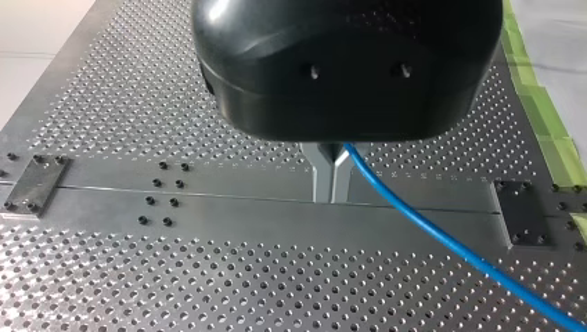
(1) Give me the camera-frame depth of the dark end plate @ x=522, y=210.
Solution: 53.4 centimetres
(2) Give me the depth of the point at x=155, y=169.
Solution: 57.5 centimetres
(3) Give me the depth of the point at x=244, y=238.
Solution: 50.7 centimetres
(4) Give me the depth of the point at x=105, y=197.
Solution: 54.5 centimetres
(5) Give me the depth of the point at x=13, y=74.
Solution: 70.9 centimetres
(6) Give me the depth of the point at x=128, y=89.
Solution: 68.2 centimetres
